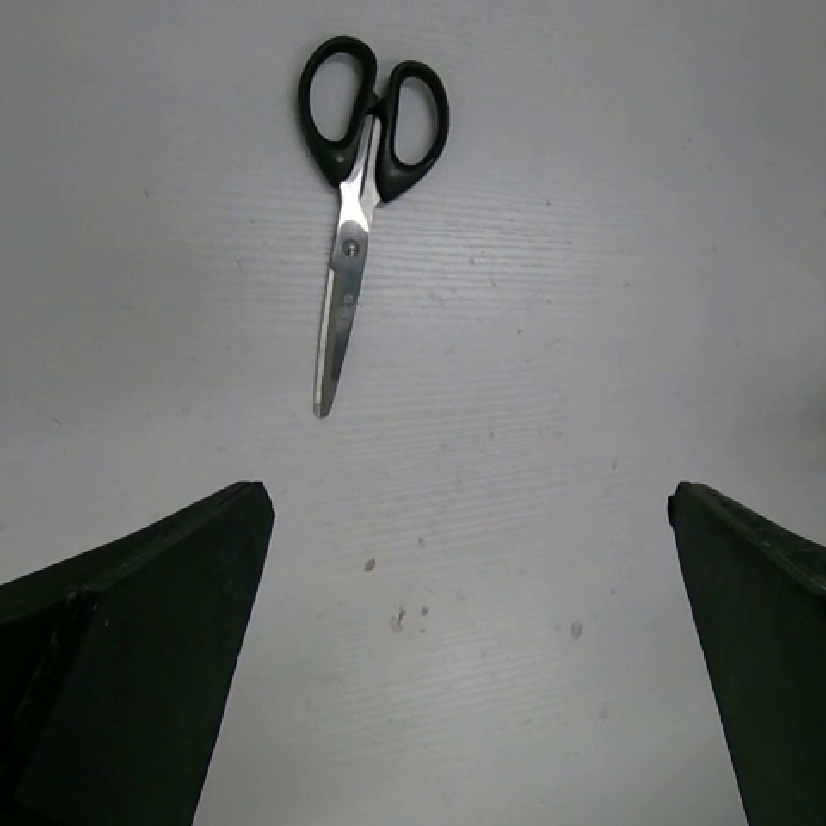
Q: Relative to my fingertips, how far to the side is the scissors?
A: Estimate: 0.049 m left.
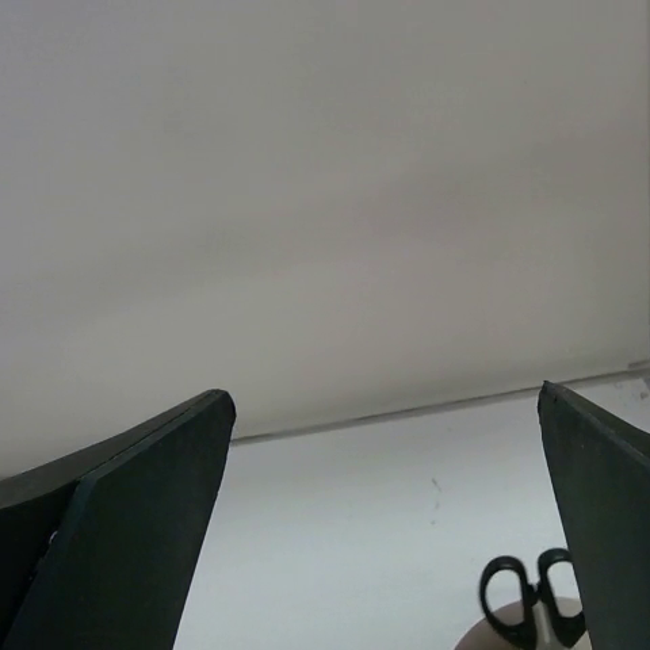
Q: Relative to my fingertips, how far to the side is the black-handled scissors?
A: Estimate: 0.100 m right.
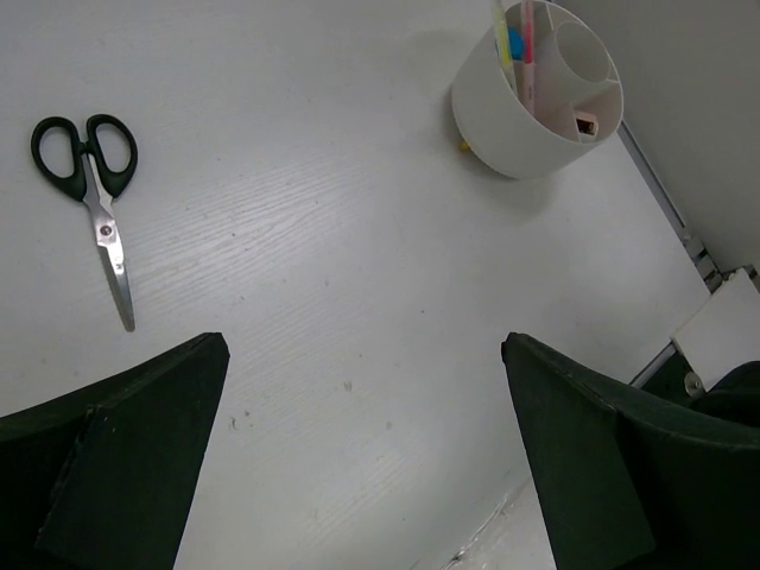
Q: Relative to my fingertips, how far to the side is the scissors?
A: Estimate: 0.197 m left.
